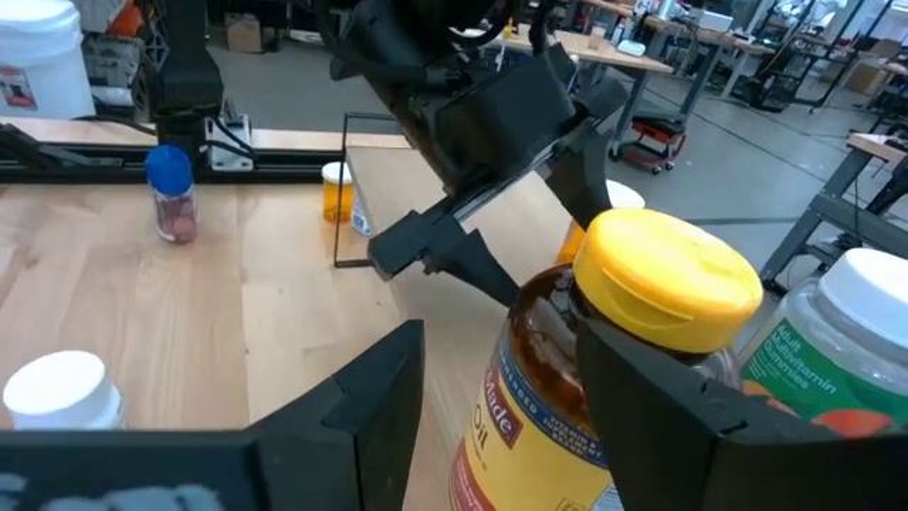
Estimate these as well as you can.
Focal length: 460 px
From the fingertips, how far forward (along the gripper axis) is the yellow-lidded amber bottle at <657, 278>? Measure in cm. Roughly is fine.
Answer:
1 cm
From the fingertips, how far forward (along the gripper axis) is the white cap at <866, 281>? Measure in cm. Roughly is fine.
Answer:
7 cm
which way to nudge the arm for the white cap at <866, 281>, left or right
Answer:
right
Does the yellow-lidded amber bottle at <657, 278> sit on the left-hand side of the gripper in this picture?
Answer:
no
